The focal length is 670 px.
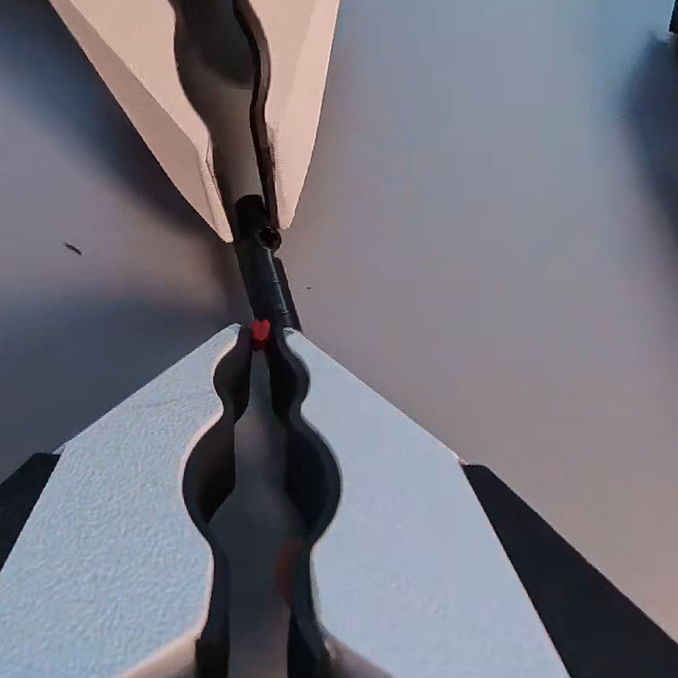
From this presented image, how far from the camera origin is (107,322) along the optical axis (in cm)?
17.2

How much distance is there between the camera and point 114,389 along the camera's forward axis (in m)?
0.165

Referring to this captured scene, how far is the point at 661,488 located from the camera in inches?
6.49

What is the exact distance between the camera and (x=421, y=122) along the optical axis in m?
0.199

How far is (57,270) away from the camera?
0.579 ft

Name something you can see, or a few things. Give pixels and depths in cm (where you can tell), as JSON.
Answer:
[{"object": "small red pin", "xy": [260, 331]}, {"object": "beam", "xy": [266, 275], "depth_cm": 16.1}]

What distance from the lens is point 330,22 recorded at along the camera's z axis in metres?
0.151

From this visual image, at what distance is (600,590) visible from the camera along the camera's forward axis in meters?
0.078

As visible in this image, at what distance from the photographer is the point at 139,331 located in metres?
0.172
